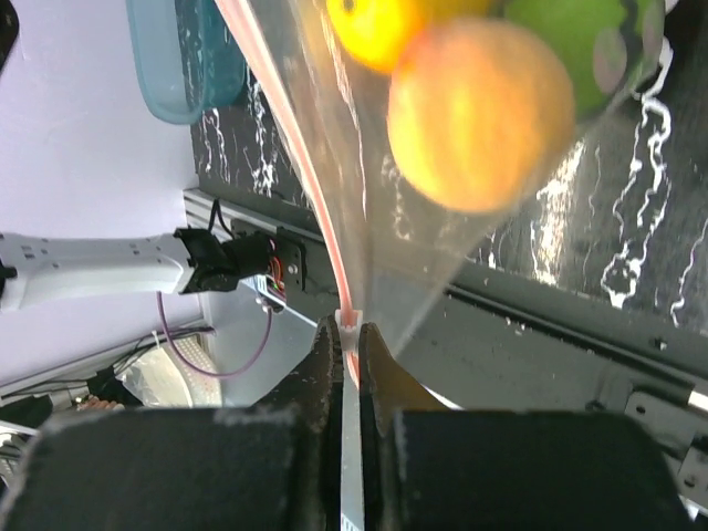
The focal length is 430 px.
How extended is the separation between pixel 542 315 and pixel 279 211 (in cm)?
39.7

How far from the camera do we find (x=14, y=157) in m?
0.679

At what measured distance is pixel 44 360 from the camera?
0.775 meters

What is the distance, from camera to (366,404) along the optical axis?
0.266ft

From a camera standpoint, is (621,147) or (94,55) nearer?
(621,147)

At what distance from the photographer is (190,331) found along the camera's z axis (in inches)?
36.68

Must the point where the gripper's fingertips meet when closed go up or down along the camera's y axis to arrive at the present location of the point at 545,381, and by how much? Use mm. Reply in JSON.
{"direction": "down", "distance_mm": 77}

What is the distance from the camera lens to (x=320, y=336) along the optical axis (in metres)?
0.125

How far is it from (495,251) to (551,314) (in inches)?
2.81

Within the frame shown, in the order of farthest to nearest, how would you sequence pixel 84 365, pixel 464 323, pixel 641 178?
pixel 84 365 → pixel 464 323 → pixel 641 178

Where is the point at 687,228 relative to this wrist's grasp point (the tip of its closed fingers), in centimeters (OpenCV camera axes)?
(21.5, -4.6, 12.8)

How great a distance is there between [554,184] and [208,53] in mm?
473

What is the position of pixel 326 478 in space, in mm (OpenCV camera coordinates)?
(-4, 26, 53)

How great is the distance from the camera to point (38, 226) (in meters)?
0.728

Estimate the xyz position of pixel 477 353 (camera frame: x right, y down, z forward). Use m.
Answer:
(0.116, 0.081, 0.424)

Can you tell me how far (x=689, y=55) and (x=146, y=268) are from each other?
0.519 m

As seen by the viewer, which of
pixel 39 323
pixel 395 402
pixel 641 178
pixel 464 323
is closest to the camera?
pixel 395 402

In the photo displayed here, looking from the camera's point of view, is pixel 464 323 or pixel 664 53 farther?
pixel 464 323

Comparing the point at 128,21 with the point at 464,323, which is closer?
the point at 464,323

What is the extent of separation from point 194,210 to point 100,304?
0.248 meters

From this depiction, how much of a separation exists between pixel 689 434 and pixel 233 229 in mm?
646

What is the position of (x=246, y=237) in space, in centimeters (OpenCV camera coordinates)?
(-16.7, -4.9, 64.6)

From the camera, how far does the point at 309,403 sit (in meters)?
0.080

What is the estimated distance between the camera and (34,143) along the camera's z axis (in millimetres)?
689

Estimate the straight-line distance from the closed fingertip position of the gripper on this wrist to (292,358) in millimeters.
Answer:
580

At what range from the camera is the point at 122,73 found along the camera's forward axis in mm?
738

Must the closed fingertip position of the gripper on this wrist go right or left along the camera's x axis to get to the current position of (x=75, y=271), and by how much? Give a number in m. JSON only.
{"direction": "left", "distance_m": 0.287}
